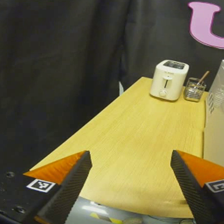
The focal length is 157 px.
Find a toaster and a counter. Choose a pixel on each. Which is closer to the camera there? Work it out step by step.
Toaster: at (169, 80), depth ≈ 59.7 cm
Counter: at (133, 137), depth ≈ 43.3 cm
Depths: 43.3 < 59.7
Closer: counter
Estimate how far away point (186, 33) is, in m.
0.696
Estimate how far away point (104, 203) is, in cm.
23.6
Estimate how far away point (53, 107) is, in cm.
55.4
